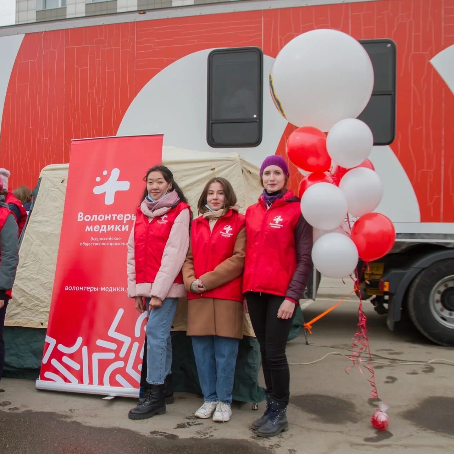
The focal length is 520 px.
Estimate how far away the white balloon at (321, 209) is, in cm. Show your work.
Edge pixels: (323, 182), (323, 230)
Actual span ≈ 29.0 cm
Apparent span = 230 - 182 = 48 px
Depth = focal length × actual span / apparent span = 520 × 29.0 / 48 = 314.2 cm
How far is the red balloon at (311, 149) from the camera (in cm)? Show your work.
Edge pixels: (308, 126), (308, 172)
Actual span ≈ 29.5 cm
Apparent span = 172 - 126 = 46 px
Depth = focal length × actual span / apparent span = 520 × 29.5 / 46 = 333.5 cm
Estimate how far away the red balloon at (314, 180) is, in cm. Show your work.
Edge pixels: (298, 195), (333, 179)
Actual span ≈ 25.7 cm
Apparent span = √((333 - 298)² + (195 - 179)²) = 38 px
Depth = focal length × actual span / apparent span = 520 × 25.7 / 38 = 351.7 cm
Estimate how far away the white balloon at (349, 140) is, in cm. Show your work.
Edge pixels: (349, 118), (349, 168)
Actual span ≈ 30.5 cm
Apparent span = 168 - 118 = 50 px
Depth = focal length × actual span / apparent span = 520 × 30.5 / 50 = 317.2 cm
